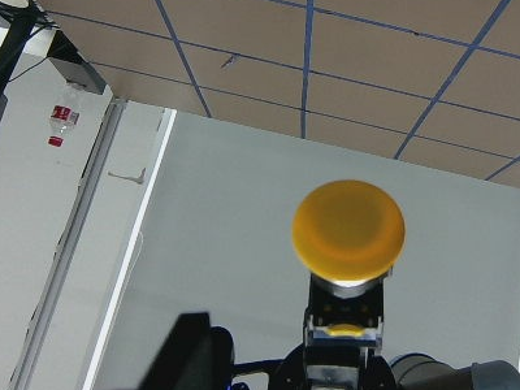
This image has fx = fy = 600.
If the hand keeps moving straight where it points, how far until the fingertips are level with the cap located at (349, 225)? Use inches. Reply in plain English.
Only counting the approach direction, the cap located at (349, 225) is forward of the fingertip plane by 2.1 inches.
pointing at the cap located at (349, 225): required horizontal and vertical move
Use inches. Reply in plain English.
Aiming the tool tip at the cap located at (349, 225) without moving forward requires 0.4 inches to the left and 0.4 inches up.
